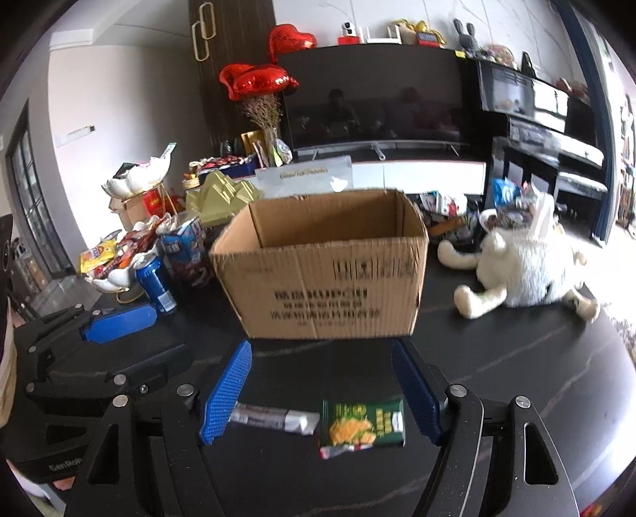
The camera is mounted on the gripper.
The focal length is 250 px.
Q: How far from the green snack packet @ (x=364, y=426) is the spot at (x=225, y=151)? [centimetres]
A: 184.9 cm
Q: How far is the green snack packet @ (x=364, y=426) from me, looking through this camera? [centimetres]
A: 20.8 cm
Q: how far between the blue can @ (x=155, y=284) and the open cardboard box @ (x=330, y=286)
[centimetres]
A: 32.7 cm
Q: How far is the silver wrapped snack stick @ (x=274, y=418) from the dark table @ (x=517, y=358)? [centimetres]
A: 31.8 cm
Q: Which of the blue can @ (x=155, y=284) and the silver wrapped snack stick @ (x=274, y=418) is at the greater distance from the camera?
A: the blue can
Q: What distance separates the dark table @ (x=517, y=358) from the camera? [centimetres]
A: 23.9 cm
